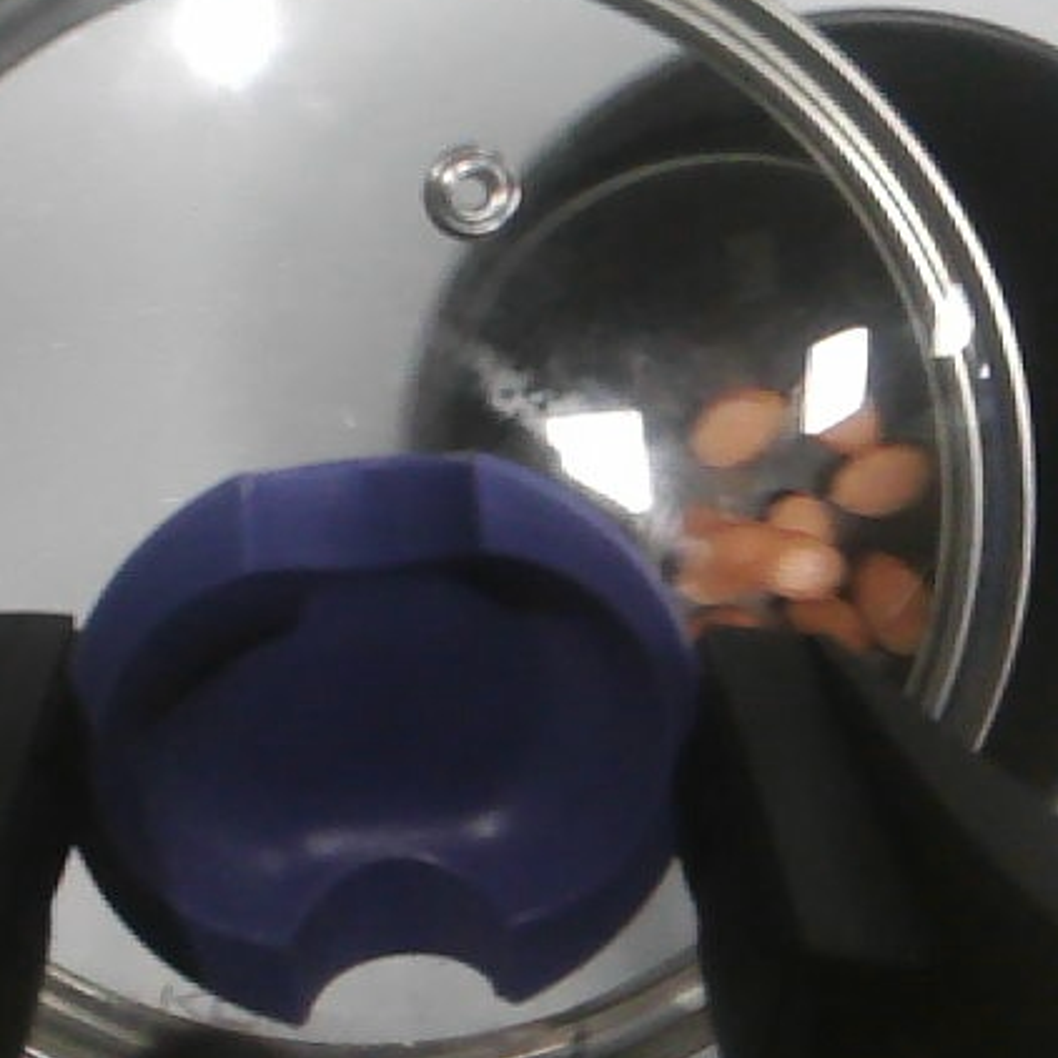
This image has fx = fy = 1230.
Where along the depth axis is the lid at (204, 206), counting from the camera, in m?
0.327
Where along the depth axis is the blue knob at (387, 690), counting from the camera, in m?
0.101
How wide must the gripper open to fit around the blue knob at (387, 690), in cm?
4.9
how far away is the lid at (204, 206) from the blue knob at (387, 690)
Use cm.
24.4
